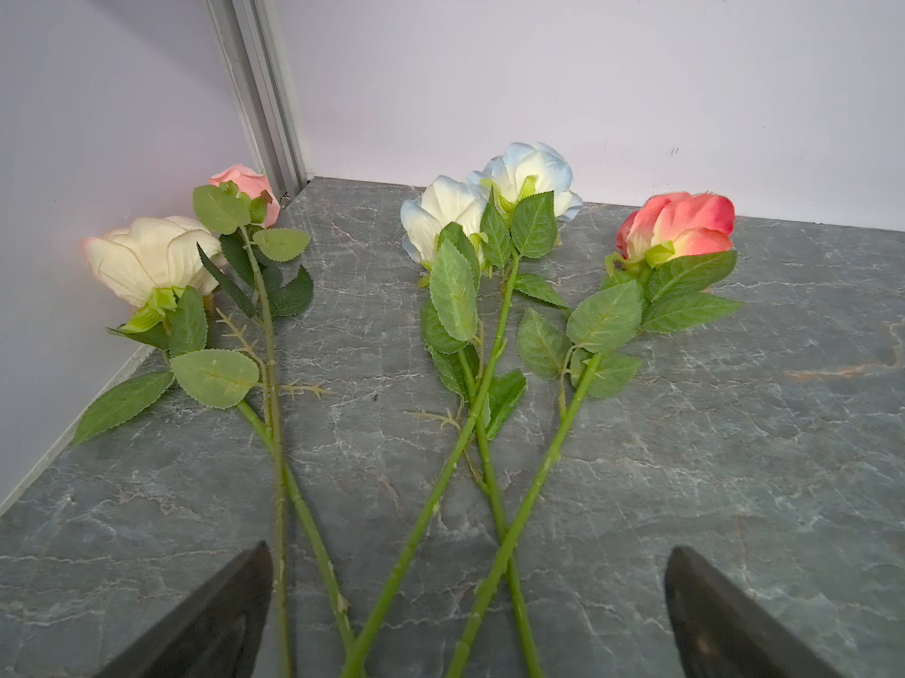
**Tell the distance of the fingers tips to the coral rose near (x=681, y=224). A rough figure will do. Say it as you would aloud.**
two hundred sixty-four millimetres

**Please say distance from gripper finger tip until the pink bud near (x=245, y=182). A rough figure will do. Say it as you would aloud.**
three hundred thirty-eight millimetres

